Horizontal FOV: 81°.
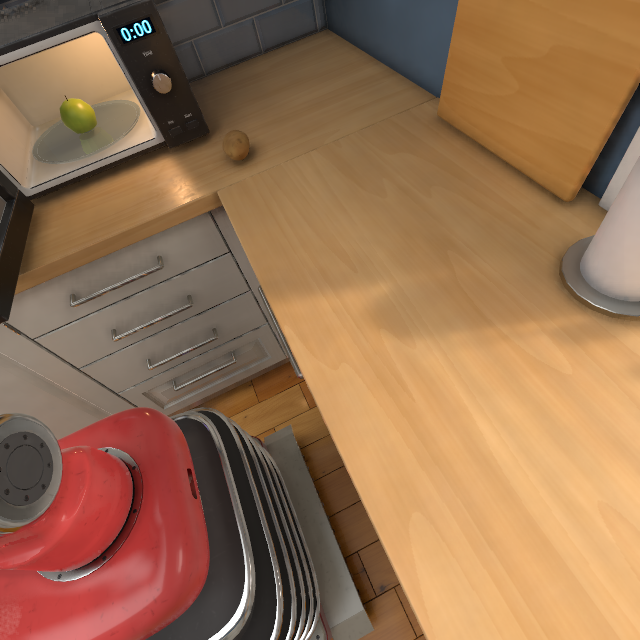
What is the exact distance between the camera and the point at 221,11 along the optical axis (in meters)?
1.09

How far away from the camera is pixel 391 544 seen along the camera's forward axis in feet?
1.29

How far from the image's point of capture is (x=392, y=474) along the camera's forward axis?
1.412ft

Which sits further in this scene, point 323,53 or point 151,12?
point 323,53

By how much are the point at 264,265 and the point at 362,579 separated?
102.3 cm

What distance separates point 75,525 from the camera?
443 mm

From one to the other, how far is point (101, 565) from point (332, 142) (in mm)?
870

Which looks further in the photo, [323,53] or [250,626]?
[323,53]

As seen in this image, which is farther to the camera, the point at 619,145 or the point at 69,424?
the point at 69,424

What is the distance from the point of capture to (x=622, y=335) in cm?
47.3

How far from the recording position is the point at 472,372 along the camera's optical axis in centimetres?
48.2

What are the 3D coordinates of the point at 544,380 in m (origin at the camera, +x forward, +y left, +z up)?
(0.459, -0.277, -0.075)

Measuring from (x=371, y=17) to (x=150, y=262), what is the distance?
0.86 metres

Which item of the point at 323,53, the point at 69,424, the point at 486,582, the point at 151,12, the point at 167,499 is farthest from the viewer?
the point at 69,424

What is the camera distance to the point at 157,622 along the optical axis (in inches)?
18.85

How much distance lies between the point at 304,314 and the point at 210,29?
1047 millimetres

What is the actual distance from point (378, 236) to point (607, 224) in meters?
0.32

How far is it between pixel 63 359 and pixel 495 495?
3.576ft

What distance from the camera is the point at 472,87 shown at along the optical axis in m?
0.70

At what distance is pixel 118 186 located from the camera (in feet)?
2.97

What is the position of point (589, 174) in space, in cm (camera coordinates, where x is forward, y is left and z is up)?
(61.0, -44.2, 23.9)

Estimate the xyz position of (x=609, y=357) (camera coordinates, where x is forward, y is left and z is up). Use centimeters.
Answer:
(46.1, -35.9, -4.6)

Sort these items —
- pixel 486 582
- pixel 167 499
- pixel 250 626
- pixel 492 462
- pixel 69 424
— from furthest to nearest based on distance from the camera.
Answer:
pixel 69 424, pixel 250 626, pixel 167 499, pixel 492 462, pixel 486 582
